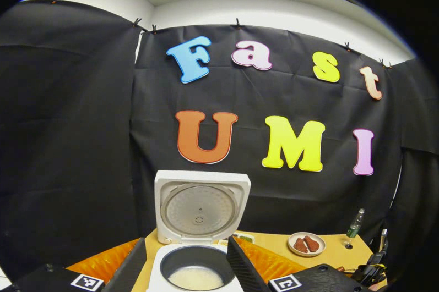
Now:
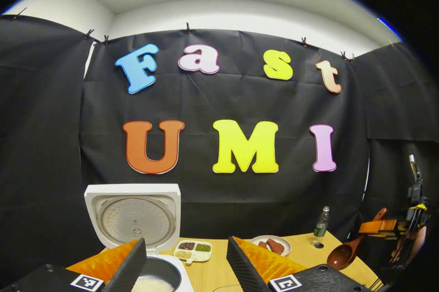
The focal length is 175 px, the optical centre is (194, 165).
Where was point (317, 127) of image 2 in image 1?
[360, 131]
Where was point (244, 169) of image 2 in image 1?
[291, 165]
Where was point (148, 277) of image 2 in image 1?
[198, 268]
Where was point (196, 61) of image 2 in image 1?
[249, 56]
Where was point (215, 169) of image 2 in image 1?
[264, 163]
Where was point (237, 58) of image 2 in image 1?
[287, 56]
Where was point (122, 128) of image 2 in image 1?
[174, 116]
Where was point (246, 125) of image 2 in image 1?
[296, 123]
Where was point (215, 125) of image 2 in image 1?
[267, 120]
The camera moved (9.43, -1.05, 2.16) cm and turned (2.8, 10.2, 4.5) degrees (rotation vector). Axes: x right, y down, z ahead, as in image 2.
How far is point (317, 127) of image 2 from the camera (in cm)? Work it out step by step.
In image 1: (360, 131)
Lens distortion: too large to triangulate
Depth by eye ≈ 71.7 cm
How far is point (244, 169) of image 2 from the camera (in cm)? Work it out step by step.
In image 1: (291, 165)
Lens distortion: too large to triangulate
Depth by eye ≈ 82.0 cm
